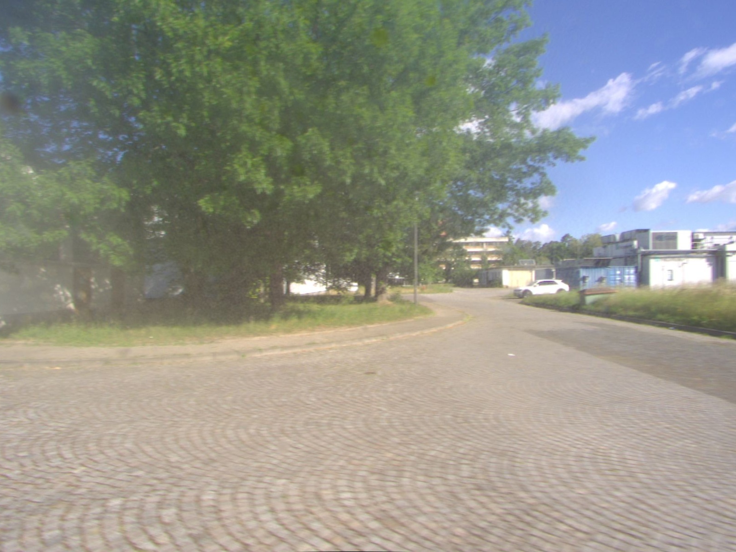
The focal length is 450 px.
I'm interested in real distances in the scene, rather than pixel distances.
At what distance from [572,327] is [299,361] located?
10.1 meters

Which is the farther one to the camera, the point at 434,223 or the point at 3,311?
the point at 434,223

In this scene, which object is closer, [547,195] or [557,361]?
[557,361]

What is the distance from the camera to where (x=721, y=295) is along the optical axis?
54.6 feet

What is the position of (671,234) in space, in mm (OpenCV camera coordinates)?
(26542, -3432, 40696)

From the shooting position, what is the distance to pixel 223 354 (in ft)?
31.4

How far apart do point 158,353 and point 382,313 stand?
31.8 ft

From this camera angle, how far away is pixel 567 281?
44.0 m

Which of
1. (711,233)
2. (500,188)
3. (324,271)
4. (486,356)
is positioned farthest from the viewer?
(711,233)

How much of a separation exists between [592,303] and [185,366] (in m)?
21.4

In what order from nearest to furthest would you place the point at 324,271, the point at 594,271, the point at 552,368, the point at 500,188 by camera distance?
the point at 552,368
the point at 500,188
the point at 324,271
the point at 594,271

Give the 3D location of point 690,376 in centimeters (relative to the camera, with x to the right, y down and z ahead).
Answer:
(513, 154, 739)

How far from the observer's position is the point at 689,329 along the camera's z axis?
1547 centimetres

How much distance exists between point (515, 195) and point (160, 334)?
64.8 ft

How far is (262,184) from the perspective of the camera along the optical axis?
29.8 ft

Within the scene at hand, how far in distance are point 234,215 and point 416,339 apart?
6.09 meters

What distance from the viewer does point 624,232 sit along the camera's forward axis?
1826 inches

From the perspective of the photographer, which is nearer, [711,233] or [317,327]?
[317,327]

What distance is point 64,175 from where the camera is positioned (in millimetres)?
10093

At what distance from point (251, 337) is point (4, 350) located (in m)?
5.26

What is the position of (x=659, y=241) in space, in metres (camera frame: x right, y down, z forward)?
(25.54, -2.93, 40.72)

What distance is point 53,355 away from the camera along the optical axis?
8.95m

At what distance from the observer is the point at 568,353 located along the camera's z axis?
9808 mm
